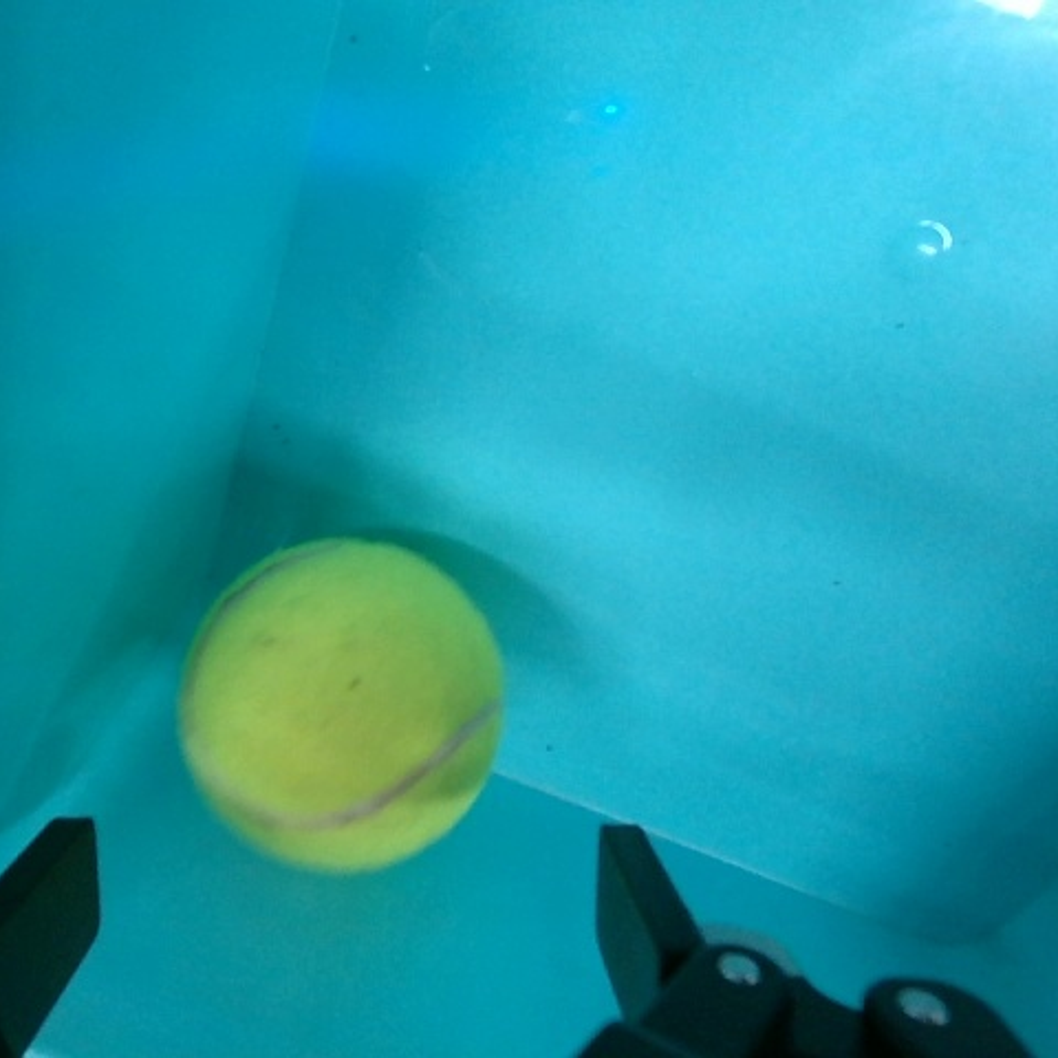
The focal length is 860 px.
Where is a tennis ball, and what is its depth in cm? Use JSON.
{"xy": [344, 671], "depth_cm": 16.4}
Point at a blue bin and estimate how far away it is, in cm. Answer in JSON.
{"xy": [686, 318], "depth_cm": 16.4}
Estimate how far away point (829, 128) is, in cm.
14.4
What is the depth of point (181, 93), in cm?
11.4
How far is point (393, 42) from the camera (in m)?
0.151
